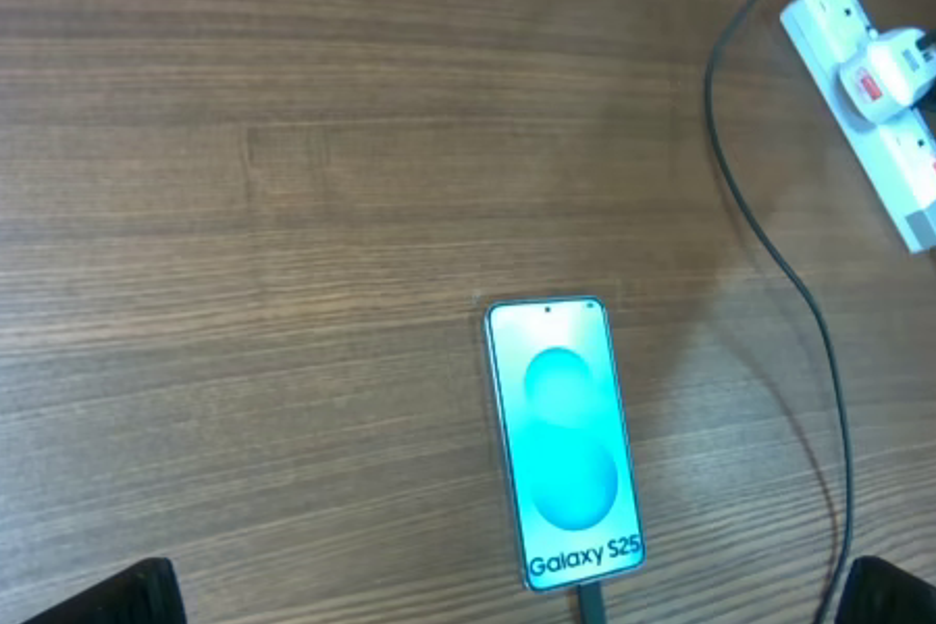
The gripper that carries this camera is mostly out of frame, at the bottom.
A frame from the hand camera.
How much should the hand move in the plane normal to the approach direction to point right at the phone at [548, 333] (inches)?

Right 0.7in, down 2.9in

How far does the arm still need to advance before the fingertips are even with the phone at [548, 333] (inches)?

~9.9in

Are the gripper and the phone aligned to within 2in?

Nope

